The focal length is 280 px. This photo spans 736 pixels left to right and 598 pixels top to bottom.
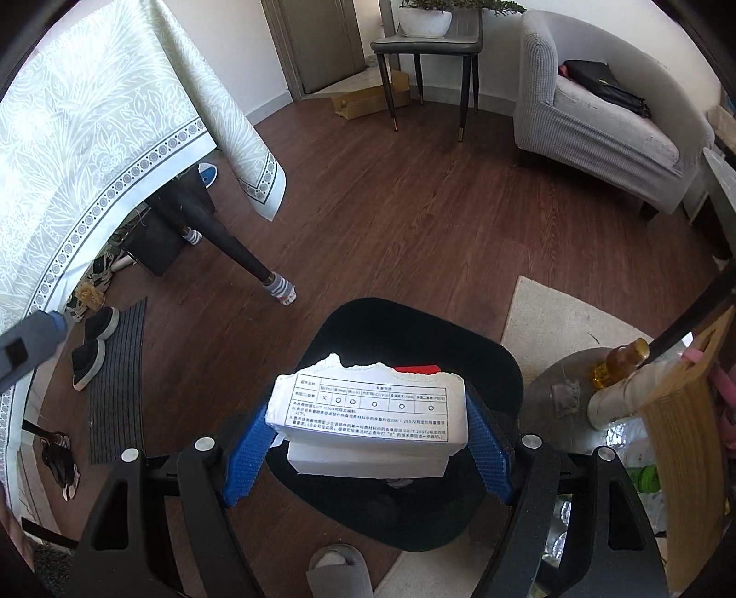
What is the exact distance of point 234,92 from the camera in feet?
3.963

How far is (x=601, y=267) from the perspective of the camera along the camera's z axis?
1.894 ft

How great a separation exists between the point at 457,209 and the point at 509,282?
27.7cm

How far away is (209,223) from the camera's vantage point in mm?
422

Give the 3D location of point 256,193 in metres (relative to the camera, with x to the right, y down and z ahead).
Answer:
(-0.157, -0.165, 0.356)

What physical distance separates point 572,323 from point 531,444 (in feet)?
2.026

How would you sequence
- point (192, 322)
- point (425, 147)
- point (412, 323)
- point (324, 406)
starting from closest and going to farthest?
1. point (324, 406)
2. point (412, 323)
3. point (192, 322)
4. point (425, 147)

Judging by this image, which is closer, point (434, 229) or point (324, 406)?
point (324, 406)

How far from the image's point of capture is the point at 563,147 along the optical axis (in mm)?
611

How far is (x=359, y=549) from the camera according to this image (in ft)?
1.242

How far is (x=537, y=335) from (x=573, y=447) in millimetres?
279

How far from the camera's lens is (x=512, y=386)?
0.247m

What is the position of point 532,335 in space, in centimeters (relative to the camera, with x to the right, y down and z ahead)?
(35.3, 5.4, 53.0)

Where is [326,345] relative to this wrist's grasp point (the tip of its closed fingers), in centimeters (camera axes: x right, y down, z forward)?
(-4.6, 0.2, 18.0)

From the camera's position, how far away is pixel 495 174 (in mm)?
813

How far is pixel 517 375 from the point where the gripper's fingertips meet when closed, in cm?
18.0

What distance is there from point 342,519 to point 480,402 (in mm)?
198

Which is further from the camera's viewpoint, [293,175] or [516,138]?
[293,175]

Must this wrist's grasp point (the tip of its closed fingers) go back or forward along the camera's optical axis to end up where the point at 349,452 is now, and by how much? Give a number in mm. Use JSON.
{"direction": "back", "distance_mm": 20}

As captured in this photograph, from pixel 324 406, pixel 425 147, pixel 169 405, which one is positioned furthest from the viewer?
pixel 425 147

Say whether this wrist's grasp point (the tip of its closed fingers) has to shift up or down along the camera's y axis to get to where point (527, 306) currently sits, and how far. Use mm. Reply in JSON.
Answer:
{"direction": "up", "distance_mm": 45}

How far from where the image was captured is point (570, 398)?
0.337m

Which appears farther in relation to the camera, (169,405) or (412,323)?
(169,405)

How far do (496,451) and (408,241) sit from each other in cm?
68.0

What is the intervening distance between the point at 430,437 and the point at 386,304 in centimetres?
21.7

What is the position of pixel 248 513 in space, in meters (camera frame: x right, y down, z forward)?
(-0.243, 0.416, 0.430)

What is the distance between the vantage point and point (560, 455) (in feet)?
0.212
